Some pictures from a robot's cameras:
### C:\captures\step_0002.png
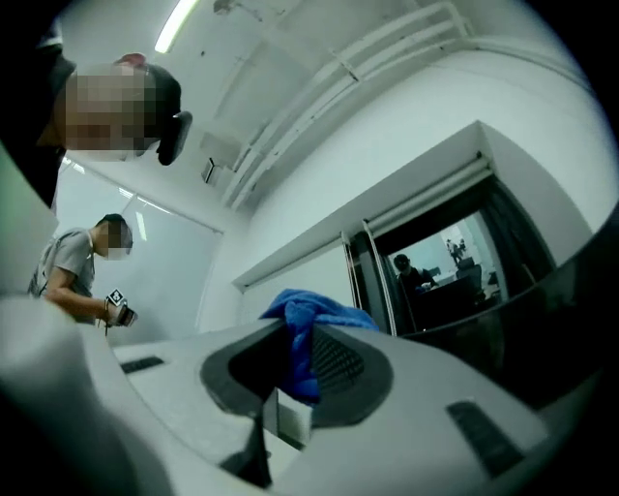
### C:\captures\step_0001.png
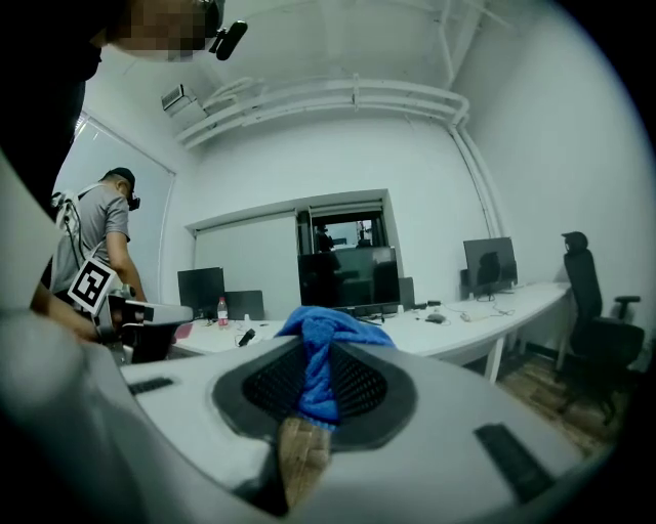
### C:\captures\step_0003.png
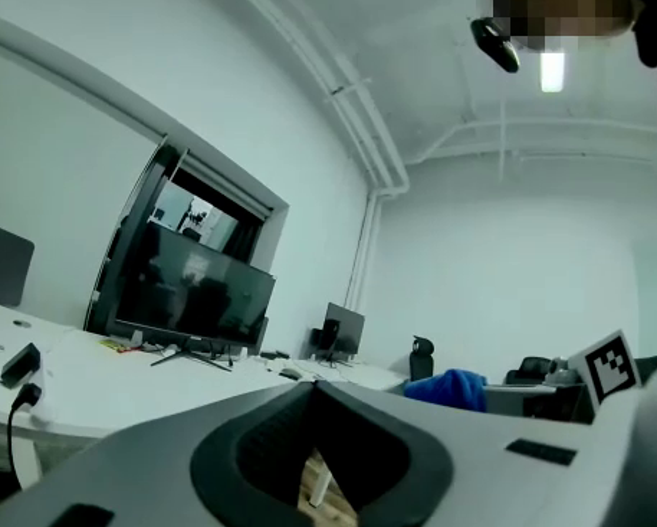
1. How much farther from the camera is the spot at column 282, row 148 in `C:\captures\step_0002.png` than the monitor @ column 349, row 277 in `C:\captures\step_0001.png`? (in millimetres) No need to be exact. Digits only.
344
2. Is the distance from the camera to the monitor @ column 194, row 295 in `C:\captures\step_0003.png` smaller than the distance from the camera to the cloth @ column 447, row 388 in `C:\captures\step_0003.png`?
No
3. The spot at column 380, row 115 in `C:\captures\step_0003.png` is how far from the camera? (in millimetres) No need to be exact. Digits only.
1653
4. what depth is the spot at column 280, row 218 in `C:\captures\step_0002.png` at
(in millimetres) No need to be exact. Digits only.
1182
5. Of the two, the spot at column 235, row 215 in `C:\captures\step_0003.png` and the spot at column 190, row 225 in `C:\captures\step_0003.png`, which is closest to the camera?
spot at column 190, row 225 in `C:\captures\step_0003.png`
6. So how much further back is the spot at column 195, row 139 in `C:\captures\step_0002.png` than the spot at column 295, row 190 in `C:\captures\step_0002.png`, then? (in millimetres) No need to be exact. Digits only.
561
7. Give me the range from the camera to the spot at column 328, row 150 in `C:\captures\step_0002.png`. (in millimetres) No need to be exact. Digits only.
1064
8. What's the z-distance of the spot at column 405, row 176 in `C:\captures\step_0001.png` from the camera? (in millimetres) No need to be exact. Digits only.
1206
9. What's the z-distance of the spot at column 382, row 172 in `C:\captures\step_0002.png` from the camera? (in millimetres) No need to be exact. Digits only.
551
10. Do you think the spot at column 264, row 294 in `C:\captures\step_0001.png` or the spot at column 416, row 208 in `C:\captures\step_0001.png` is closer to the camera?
spot at column 416, row 208 in `C:\captures\step_0001.png`
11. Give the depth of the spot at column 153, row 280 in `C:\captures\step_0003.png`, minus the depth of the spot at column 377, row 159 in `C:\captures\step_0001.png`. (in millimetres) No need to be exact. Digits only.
-659
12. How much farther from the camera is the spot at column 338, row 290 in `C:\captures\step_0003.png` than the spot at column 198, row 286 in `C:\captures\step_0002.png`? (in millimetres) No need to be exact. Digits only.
747
